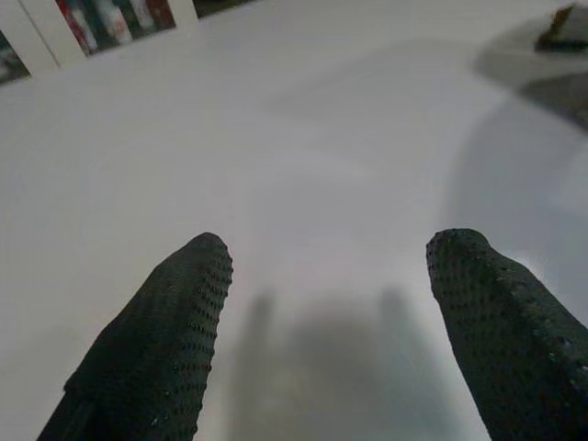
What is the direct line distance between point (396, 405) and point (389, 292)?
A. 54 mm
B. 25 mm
A
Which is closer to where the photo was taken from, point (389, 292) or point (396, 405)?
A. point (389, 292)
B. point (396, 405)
B
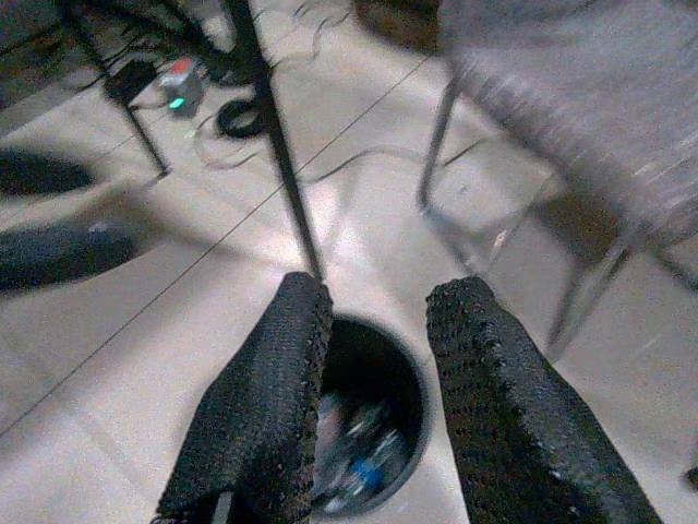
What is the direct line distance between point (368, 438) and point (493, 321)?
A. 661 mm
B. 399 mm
A
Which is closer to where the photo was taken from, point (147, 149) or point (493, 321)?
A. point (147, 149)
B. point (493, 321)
B
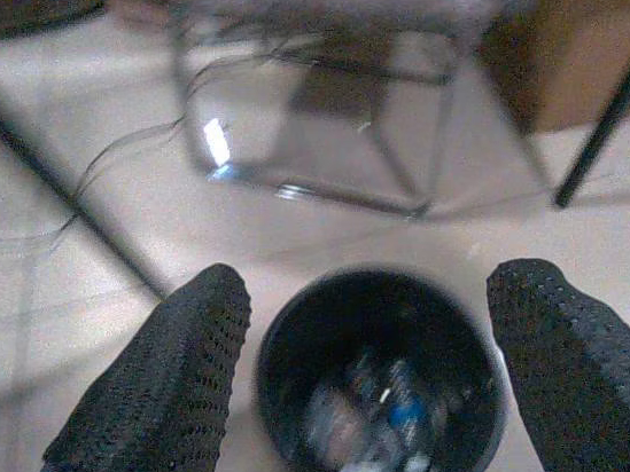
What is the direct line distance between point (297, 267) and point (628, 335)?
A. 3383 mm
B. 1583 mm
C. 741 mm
C
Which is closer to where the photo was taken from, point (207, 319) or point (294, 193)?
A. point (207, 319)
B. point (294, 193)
A
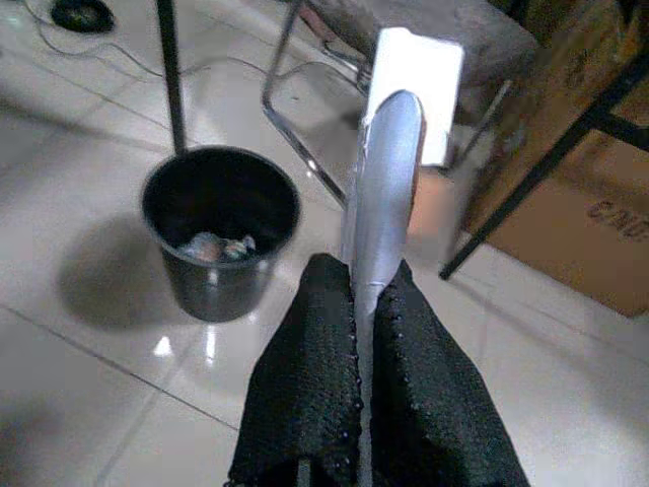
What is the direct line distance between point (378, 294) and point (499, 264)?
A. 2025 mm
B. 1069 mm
B
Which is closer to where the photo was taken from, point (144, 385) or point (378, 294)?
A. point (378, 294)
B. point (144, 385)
A
